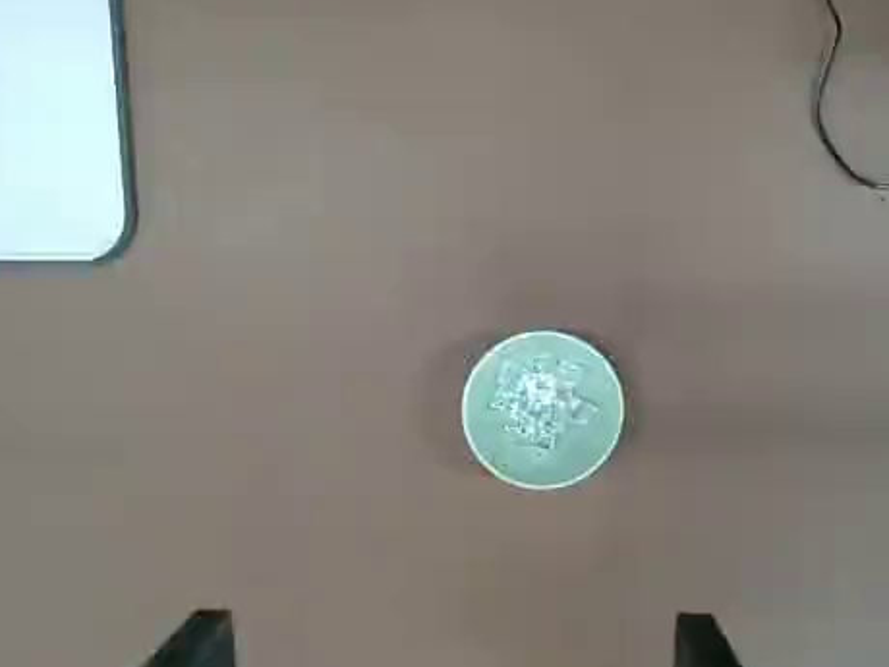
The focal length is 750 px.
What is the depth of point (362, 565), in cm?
63.6
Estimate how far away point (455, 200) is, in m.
0.58
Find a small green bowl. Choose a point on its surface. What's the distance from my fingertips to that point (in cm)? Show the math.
Where the fingertips would meet: pixel (458, 625), depth ~ 15.6 cm
Small green bowl: pixel (544, 395), depth ~ 57.4 cm
Forward = object depth - fingertip depth = 57.4 - 15.6 = 41.8 cm
Right of the fingertips ~ 4.3 cm
Down from the fingertips ~ -4.0 cm
Straight-line distance = sqrt(forward**2 + right**2 + down**2) = sqrt(41.8**2 + 4.3**2 + (-4.0)**2) = 42.2 cm
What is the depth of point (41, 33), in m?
0.56
